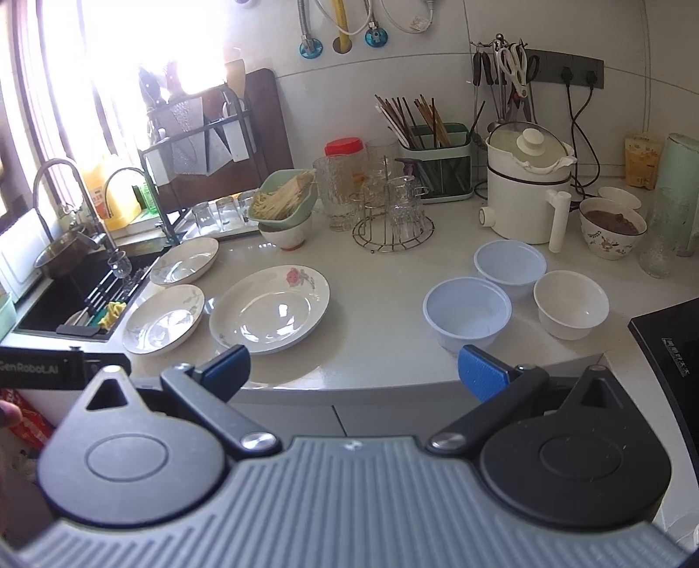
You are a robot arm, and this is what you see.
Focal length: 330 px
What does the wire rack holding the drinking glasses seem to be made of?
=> Metal wire
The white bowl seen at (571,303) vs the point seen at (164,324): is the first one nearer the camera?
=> Yes
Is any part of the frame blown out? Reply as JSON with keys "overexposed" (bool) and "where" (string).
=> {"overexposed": true, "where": "window at upper left"}
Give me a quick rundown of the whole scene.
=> A kitchen counter seen from a robot's viewpoint, with black gripper hardware across the bottom of the frame. Plates sit on the left near a sink and a bright window, and bowls sit on the right near a white lidded pot. Glasses, utensils and a chopping board are lined up toward the back wall.
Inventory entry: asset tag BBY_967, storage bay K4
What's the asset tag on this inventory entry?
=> BBY_967
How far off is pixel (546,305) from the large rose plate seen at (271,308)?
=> 0.428 m
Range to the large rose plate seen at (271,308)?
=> 0.518 m
